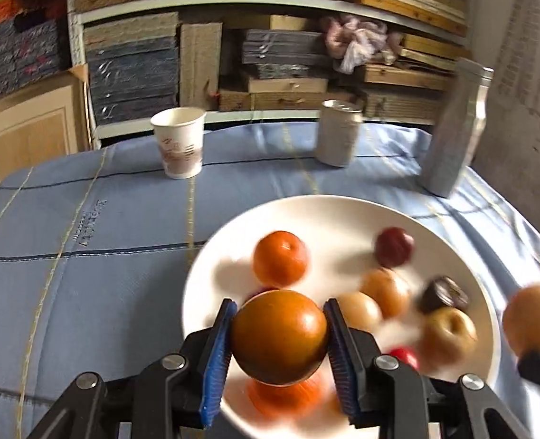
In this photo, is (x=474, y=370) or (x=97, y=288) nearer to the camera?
(x=474, y=370)

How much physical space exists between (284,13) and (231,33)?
0.813ft

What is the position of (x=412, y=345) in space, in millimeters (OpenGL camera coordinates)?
(113, -100, -198)

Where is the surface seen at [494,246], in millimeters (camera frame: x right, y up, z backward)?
(293, -31, -297)

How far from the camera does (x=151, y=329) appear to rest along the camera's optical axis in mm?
209

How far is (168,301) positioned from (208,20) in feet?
4.06

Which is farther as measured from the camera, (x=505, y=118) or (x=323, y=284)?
(x=505, y=118)

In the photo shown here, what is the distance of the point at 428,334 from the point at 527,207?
4.776 feet

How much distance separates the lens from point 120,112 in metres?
1.07

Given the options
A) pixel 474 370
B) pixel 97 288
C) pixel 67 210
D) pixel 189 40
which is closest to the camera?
pixel 474 370

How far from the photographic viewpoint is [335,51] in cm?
104.8

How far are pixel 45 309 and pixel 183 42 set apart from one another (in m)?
1.11

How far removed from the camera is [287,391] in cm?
13.7

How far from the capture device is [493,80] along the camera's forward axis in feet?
3.44

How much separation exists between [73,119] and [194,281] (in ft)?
3.58

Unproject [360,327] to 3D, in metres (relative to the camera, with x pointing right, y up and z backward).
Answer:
(0.061, -0.072, -0.180)

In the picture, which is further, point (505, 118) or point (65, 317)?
point (505, 118)

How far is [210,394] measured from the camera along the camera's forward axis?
2.72 inches

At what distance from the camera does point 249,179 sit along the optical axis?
386mm

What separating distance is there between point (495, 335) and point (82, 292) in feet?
1.19

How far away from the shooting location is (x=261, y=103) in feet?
3.86

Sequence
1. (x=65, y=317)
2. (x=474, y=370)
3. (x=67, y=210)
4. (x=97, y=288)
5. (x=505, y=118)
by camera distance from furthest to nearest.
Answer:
(x=505, y=118)
(x=67, y=210)
(x=97, y=288)
(x=65, y=317)
(x=474, y=370)

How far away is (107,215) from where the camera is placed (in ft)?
1.03
